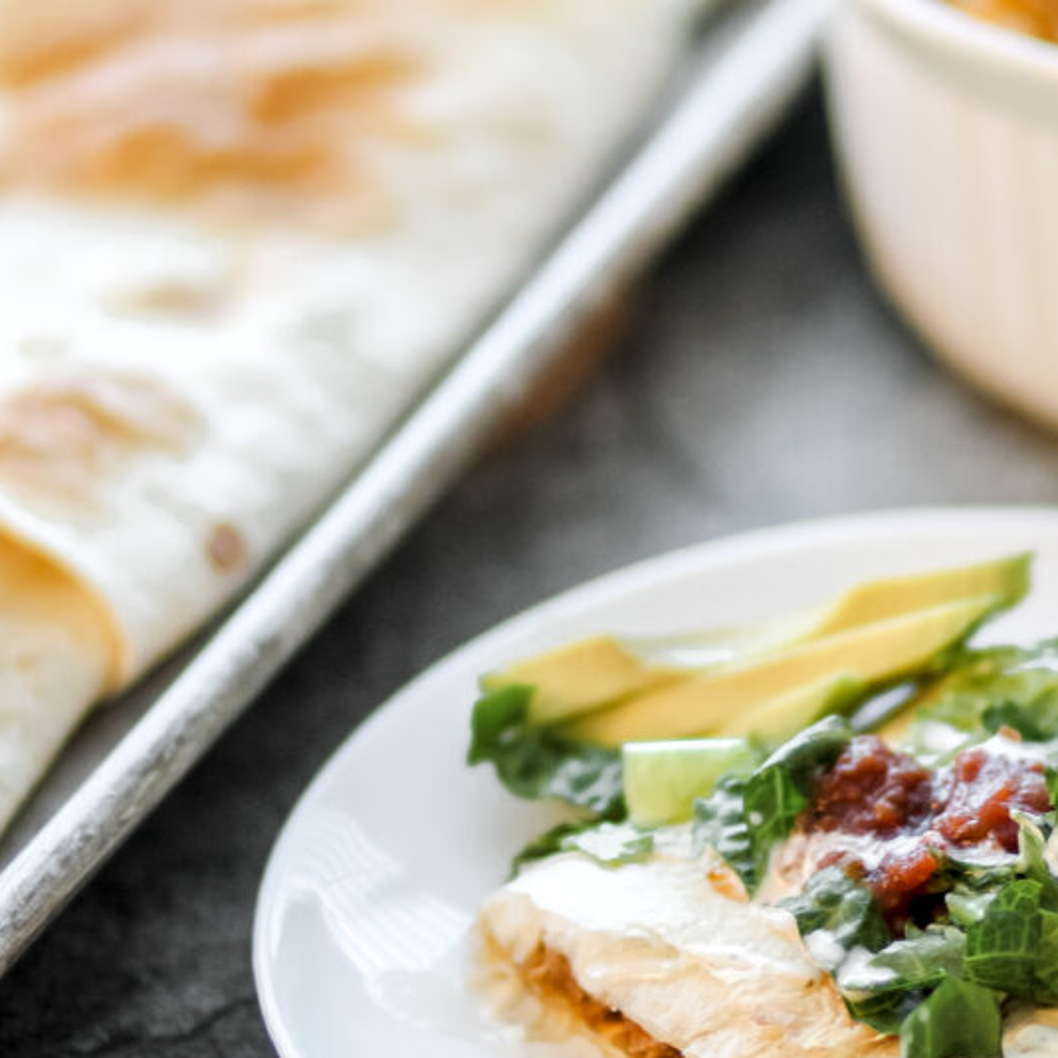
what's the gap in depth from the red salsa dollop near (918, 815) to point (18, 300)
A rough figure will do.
Roughly 0.13 m
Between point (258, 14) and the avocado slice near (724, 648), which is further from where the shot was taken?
Point (258, 14)
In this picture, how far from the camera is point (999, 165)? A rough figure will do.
Roughly 0.61 m
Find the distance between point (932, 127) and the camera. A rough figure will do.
Roughly 0.63 m
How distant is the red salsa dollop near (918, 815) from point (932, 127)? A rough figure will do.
Roughly 0.20 m
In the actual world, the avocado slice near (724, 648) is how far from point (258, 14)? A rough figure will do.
Roughly 0.23 m
